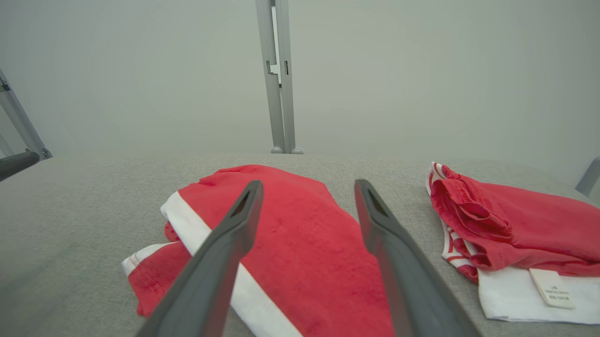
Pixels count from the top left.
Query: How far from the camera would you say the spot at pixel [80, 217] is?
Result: Roughly 11 in
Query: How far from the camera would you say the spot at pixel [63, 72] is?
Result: Roughly 30 in
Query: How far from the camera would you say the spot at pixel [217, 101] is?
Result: Roughly 29 in
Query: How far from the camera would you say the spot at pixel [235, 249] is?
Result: Roughly 3 in
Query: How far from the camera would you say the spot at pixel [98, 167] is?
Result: Roughly 17 in
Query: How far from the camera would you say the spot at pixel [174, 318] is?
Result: Roughly 2 in
